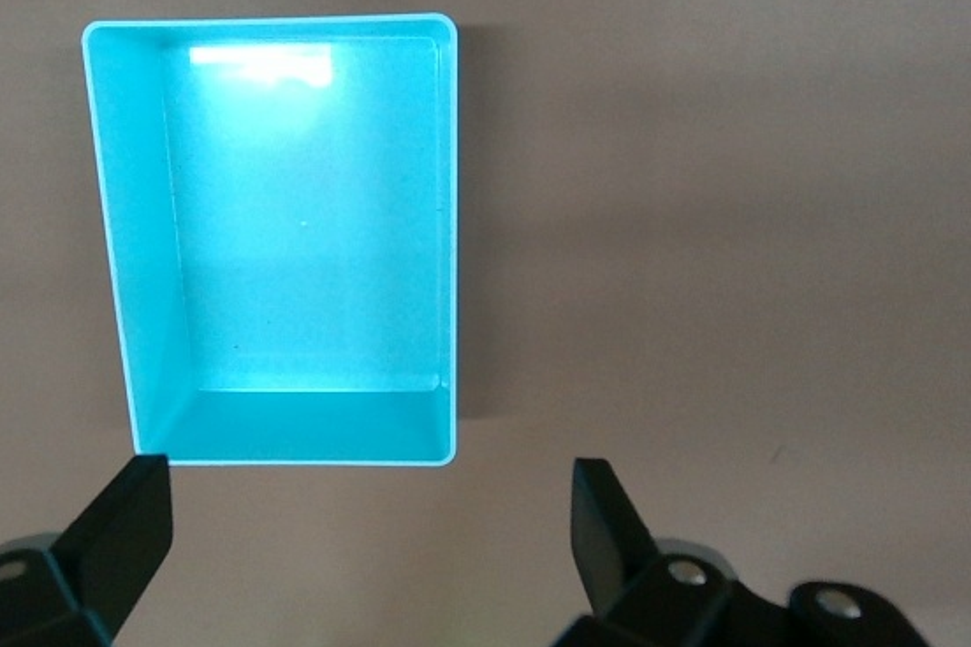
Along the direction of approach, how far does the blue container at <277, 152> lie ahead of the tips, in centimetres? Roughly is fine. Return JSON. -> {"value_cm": 40}
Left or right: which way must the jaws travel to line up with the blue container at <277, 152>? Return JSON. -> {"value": "left"}
